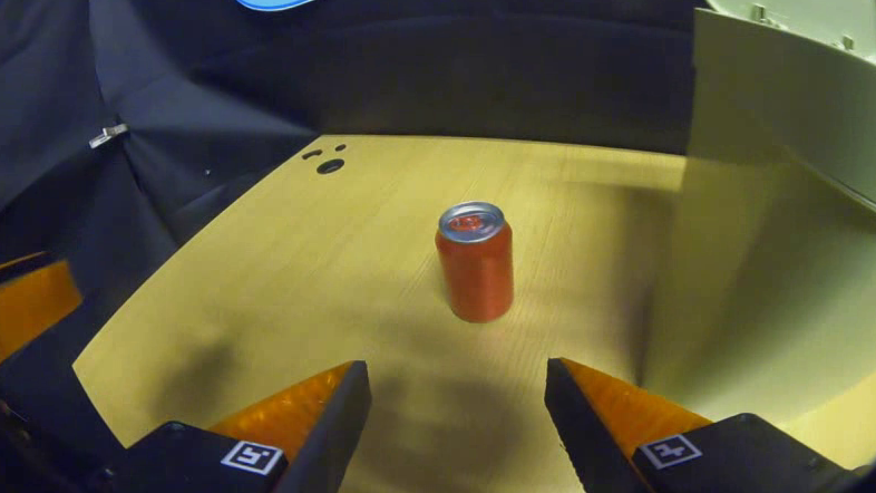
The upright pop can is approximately 5.8 cm in width.
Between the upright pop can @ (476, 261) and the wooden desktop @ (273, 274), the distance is 31.9 cm.
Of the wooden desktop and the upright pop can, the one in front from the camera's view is the upright pop can.
